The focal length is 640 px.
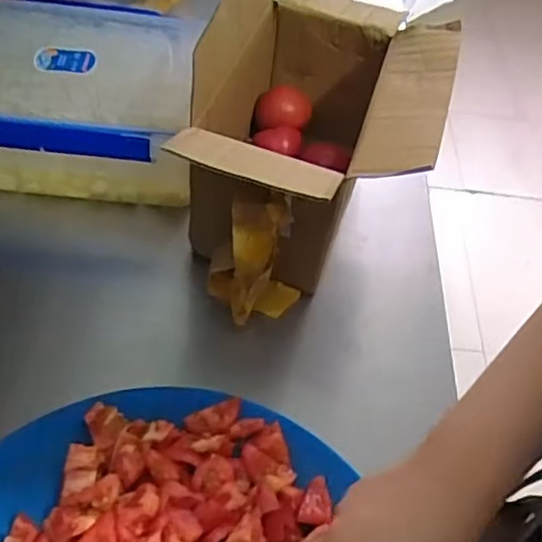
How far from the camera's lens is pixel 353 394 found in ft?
2.17

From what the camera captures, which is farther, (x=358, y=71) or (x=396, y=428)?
(x=358, y=71)

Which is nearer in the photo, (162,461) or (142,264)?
(162,461)

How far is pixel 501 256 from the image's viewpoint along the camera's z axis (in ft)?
6.28

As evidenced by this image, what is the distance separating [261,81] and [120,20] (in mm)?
197

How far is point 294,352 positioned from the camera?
0.68 metres

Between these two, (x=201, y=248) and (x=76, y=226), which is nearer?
(x=201, y=248)

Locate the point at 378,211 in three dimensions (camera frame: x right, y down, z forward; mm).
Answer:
(130, -71, 778)

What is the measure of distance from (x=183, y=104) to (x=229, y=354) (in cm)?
28.1

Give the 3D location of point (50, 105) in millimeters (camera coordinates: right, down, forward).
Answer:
(-238, -178, 683)

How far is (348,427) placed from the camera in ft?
2.13

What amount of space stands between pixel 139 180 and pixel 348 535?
1.598ft

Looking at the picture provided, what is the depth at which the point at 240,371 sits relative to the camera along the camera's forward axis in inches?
26.20

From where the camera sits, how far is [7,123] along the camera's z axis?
666 mm

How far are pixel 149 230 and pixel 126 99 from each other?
16.2cm

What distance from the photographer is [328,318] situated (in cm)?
70.5

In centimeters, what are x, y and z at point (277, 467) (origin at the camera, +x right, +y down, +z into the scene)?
(0.5, 16.6, 54.5)

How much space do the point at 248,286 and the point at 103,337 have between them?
0.524 feet

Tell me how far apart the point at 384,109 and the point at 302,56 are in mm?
210

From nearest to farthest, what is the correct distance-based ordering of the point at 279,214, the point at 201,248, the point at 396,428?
the point at 279,214
the point at 396,428
the point at 201,248

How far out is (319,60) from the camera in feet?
2.58

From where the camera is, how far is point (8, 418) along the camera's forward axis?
1.972 feet

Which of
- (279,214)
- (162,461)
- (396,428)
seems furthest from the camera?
(396,428)
